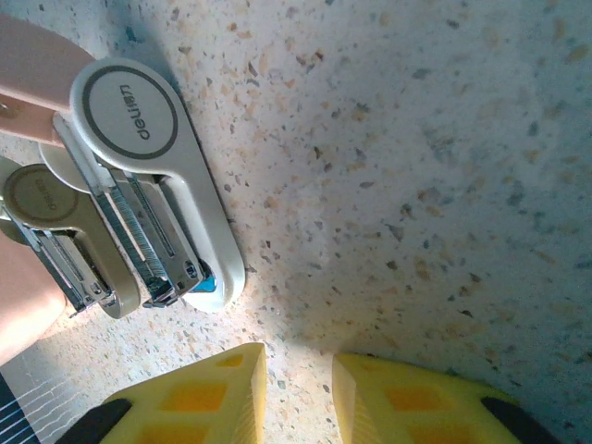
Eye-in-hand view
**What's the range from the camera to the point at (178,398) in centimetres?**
6.8 cm

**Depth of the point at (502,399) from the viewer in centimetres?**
6.2 cm

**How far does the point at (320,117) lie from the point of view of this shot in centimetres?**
6.8 cm

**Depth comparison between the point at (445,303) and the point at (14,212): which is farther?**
the point at (14,212)

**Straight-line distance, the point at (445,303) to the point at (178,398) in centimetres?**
5.3 cm

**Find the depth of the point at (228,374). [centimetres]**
7.3 cm

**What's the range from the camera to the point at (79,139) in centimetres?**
8.4 cm

